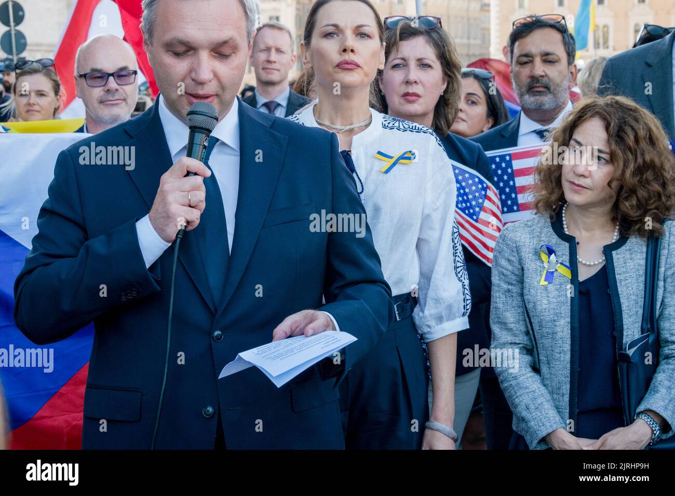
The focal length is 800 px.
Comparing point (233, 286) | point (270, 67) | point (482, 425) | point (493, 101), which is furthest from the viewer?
point (270, 67)

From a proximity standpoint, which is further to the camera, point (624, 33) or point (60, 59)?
point (624, 33)

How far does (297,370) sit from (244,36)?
1055 millimetres

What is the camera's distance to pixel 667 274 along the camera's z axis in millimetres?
3281

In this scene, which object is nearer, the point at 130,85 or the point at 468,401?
the point at 468,401

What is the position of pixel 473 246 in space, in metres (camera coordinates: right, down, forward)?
(0.68, -0.01, 4.03)

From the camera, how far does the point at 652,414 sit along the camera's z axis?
3125 mm

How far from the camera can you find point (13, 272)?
13.4 ft

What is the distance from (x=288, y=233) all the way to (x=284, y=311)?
230 millimetres

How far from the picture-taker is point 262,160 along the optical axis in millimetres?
2426

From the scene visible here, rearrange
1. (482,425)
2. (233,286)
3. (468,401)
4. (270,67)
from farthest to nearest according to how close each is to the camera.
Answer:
(270,67), (482,425), (468,401), (233,286)

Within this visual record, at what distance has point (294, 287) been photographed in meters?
2.38

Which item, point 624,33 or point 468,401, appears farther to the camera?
point 624,33

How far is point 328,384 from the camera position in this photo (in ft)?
8.21

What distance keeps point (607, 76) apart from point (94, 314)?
154 inches

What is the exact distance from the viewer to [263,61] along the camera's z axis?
7668 millimetres

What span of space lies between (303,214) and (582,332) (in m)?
1.48

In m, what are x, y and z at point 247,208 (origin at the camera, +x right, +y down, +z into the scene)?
(-0.26, -0.12, 2.33)

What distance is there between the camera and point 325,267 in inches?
98.6

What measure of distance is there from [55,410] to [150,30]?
2.38 meters

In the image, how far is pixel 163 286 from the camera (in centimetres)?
227

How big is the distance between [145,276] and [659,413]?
208cm

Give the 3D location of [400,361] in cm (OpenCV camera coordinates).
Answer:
(25, 46, 321)
